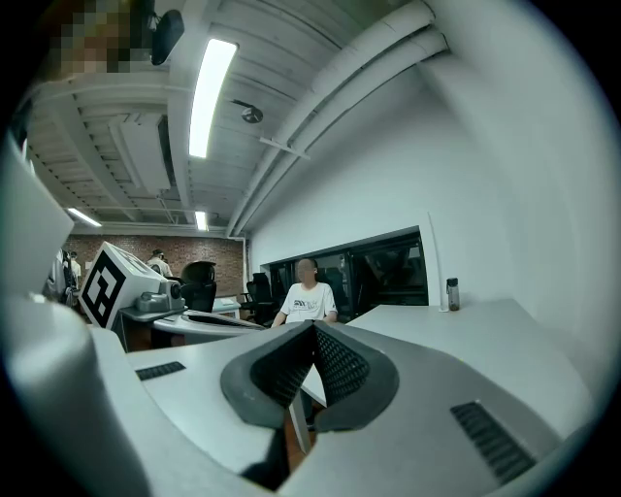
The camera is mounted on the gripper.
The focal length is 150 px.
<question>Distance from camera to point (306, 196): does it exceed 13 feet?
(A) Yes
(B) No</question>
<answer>B</answer>
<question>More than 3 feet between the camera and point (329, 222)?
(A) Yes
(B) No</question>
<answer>A</answer>
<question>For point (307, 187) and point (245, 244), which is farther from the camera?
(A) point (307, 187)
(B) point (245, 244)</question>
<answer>B</answer>
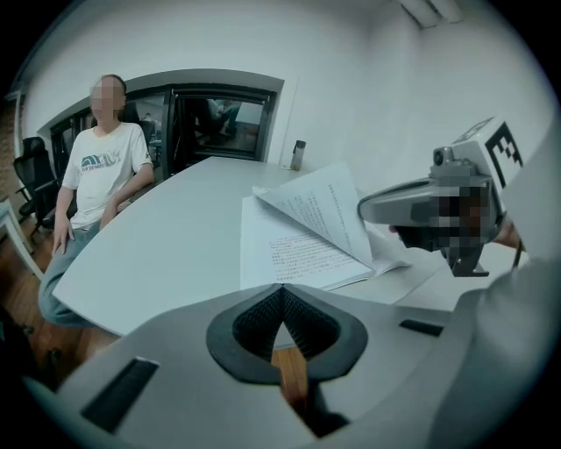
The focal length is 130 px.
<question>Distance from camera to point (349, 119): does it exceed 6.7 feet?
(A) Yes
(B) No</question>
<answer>B</answer>
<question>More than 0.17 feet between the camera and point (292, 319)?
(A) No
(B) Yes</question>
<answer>B</answer>
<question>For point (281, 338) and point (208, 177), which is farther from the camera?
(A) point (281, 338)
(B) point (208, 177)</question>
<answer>B</answer>
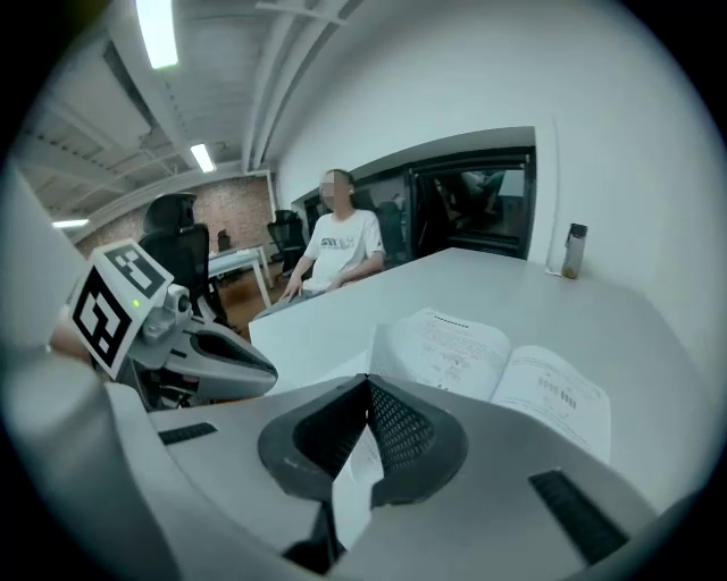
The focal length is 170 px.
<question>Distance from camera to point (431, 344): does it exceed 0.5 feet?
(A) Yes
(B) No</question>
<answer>A</answer>
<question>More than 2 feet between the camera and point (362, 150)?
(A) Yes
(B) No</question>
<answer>A</answer>
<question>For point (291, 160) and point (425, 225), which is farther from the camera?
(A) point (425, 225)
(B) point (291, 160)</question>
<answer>B</answer>
